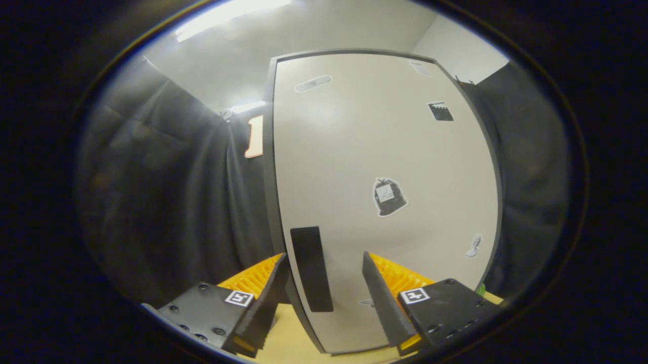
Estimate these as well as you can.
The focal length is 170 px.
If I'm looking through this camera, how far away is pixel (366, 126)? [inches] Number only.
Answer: 7.3
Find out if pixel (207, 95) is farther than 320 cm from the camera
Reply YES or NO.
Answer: NO
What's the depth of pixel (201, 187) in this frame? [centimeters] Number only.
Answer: 63.2
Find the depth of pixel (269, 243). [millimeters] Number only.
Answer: 763
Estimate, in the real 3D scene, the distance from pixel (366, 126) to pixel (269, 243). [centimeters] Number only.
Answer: 78.6
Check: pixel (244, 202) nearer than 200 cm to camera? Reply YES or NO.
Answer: YES
